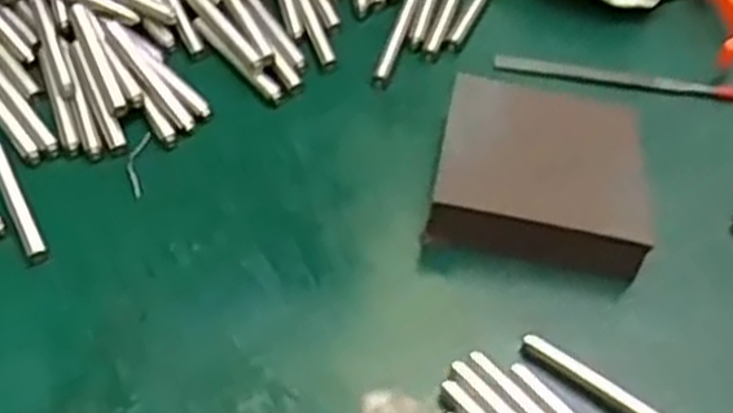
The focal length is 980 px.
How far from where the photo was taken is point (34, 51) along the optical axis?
1.359 feet

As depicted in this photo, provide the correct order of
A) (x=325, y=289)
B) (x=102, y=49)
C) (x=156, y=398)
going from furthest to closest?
(x=102, y=49), (x=325, y=289), (x=156, y=398)

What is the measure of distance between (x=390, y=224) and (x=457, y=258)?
2.9 cm

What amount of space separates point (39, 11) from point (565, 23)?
0.248 m

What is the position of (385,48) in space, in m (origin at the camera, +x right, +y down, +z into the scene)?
(0.008, -0.070, 0.439)

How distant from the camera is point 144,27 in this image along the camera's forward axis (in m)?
0.430

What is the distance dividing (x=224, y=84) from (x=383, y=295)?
0.123 metres

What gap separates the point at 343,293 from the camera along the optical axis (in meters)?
0.361

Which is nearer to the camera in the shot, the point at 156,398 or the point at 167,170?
the point at 156,398

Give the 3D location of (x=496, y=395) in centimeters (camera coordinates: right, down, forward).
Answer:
(4.4, 6.5, 33.7)

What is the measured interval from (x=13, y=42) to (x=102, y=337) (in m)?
0.151

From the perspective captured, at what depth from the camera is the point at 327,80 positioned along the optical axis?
42.7 cm

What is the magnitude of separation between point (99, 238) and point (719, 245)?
0.240 meters

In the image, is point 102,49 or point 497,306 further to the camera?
point 102,49

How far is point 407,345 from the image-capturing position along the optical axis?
13.78 inches

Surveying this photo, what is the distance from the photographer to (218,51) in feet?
1.405

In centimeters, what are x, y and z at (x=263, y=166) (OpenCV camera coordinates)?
(-4.2, -1.6, 39.7)

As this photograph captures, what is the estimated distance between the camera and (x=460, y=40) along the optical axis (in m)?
0.446

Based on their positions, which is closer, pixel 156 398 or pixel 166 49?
pixel 156 398

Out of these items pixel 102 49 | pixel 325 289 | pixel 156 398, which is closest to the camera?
pixel 156 398

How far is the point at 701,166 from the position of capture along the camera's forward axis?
409 millimetres

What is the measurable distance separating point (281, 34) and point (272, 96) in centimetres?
3.5

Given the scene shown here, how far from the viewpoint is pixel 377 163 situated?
15.95 inches
